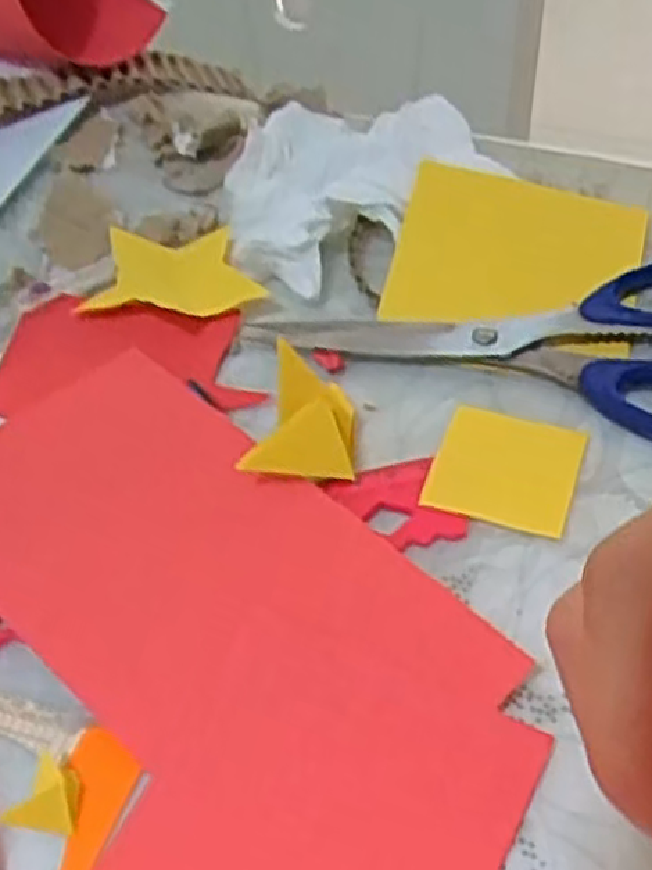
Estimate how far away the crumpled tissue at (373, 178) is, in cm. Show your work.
Opposite edges: (235, 260), (460, 112)
Actual size ≈ 10.1 cm
Apparent size = √((460 - 235)² + (260 - 112)²) = 269 px
Focal length ≈ 990 px
Distance = focal length · actual size / apparent size = 990 · 10.1 / 269 = 37.2 cm
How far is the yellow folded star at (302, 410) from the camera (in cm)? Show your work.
Opposite edges: (285, 340), (285, 478)
Actual size ≈ 4.0 cm
Apparent size = 478 - 340 = 138 px
Distance = focal length · actual size / apparent size = 990 · 4.0 / 138 = 28.7 cm
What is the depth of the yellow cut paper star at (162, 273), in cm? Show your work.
Opposite edges: (88, 299), (266, 298)
Actual size ≈ 6.2 cm
Apparent size = √((266 - 88)² + (299 - 298)²) = 178 px
Distance = focal length · actual size / apparent size = 990 · 6.2 / 178 = 34.5 cm
